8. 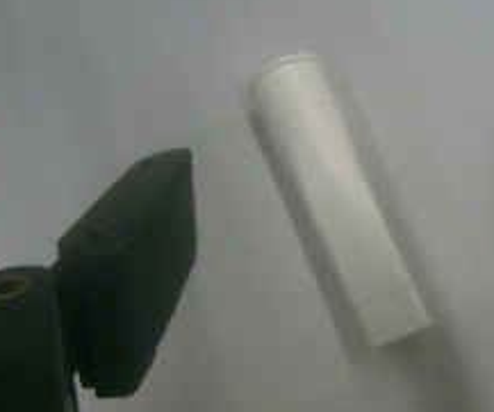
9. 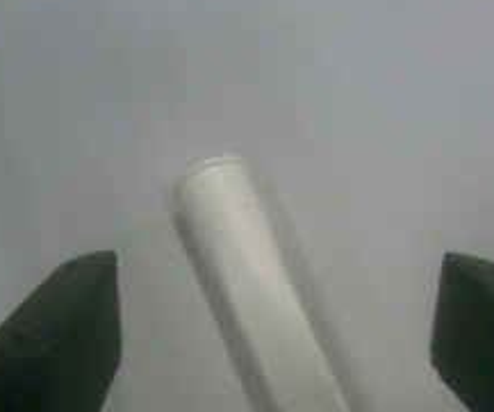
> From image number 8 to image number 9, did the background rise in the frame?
no
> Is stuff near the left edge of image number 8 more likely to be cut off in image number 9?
yes
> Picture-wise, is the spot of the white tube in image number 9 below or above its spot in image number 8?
below
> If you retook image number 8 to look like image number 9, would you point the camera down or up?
up
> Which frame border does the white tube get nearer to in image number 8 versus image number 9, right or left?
right
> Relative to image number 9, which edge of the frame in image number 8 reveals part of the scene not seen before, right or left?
left
